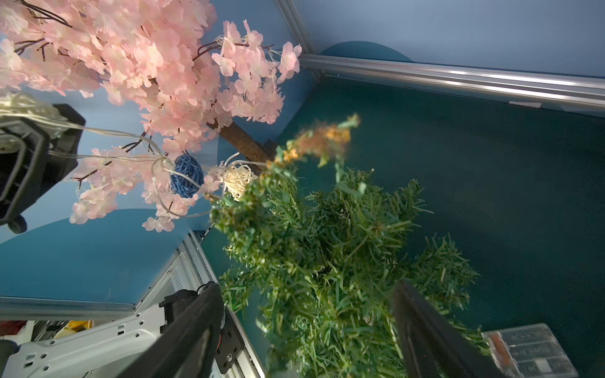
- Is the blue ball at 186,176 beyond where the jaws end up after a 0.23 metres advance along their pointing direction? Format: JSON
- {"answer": true}
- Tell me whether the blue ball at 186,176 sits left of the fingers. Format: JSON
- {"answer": true}
